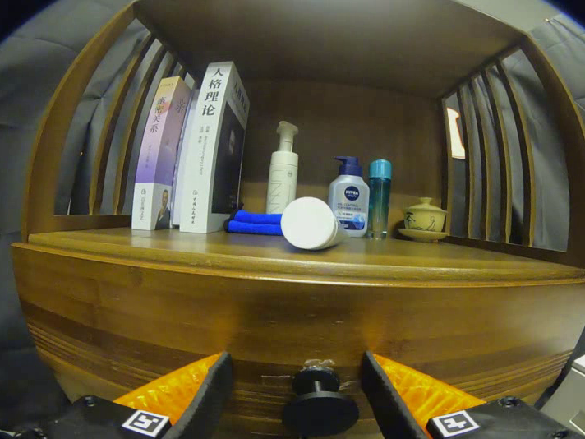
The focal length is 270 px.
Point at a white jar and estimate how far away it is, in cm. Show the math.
Pixel: (310, 224)
Opposite edges: (286, 241), (332, 211)
Apparent size = √((332 - 286)² + (241 - 211)²) = 55 px
Actual size ≈ 3.8 cm
Depth = focal length · actual size / apparent size = 270 · 3.8 / 55 = 18.7 cm
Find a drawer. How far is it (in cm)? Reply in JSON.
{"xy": [297, 332], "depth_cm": 13.7}
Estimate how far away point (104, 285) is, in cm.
13.2
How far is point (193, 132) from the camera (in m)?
0.273
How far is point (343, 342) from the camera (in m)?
0.139
